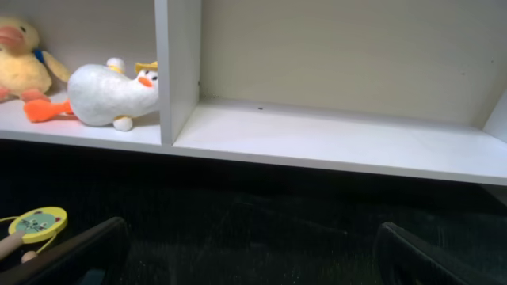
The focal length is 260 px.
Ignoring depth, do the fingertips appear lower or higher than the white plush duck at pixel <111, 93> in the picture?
lower
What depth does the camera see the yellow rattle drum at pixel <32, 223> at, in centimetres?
27.5cm
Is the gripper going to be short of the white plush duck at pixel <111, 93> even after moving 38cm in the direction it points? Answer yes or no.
no
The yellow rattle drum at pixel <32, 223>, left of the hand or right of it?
left
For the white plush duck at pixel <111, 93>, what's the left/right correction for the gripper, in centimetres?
left 16.6cm
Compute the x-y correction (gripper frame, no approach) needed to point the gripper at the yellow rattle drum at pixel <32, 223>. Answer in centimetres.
left 23.8cm, down 12.8cm
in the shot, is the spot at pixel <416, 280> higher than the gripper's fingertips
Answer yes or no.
no
